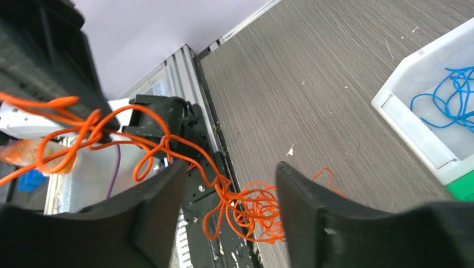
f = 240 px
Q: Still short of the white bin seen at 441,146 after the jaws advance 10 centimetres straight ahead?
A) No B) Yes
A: A
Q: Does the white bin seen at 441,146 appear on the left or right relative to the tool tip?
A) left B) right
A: B
